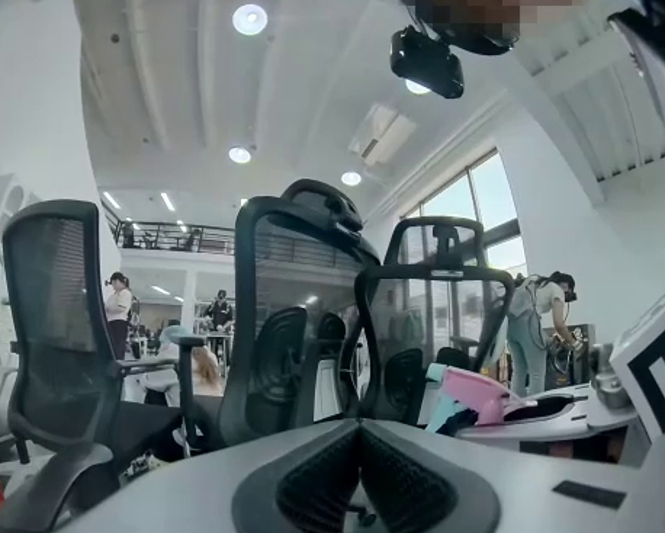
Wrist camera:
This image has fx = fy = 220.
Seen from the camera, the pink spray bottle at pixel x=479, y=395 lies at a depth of 0.13 metres.
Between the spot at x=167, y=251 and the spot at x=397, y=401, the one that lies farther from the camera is the spot at x=167, y=251.
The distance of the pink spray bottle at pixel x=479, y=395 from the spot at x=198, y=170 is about 6.60 metres.
